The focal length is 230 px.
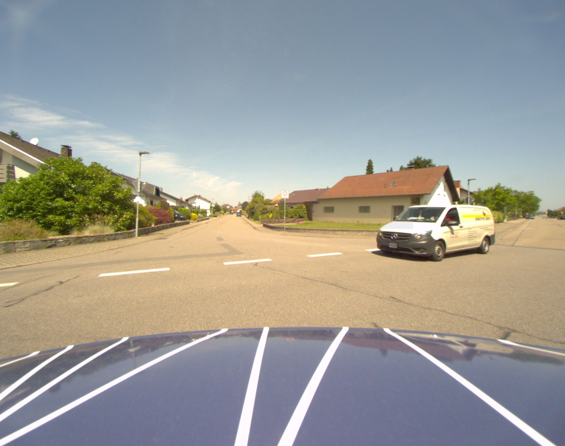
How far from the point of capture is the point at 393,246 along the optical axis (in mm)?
8481

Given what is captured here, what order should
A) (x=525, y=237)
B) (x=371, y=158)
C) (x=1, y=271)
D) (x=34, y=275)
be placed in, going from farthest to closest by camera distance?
(x=371, y=158) > (x=525, y=237) > (x=1, y=271) > (x=34, y=275)

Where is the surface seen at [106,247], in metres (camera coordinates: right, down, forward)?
(-8.11, 1.12, 10.32)

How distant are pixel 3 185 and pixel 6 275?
12.2 meters

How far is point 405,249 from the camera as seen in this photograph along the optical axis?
26.8 feet

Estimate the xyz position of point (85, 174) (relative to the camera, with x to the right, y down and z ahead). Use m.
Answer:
(-11.69, -2.89, 12.96)

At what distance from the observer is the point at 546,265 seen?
8.28 meters

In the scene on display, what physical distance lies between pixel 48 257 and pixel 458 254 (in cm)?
1438

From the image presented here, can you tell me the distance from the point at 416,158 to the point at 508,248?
47384 millimetres

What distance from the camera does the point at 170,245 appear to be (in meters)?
11.4

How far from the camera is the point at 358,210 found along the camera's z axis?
3343 cm

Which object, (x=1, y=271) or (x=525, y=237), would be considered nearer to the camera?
(x=1, y=271)

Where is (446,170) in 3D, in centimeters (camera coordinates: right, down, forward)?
(2000, -655, 2991)

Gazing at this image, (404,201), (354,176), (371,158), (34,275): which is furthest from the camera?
(371,158)

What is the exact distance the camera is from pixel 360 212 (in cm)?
3374

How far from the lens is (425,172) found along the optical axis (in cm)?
3164

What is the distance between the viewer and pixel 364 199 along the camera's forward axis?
33.1 meters

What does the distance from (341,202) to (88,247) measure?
2987 cm

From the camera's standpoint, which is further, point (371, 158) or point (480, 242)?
point (371, 158)

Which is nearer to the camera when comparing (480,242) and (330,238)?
(480,242)

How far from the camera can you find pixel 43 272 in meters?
6.27

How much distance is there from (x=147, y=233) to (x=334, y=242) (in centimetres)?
1202

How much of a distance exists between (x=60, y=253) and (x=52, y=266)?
192 cm
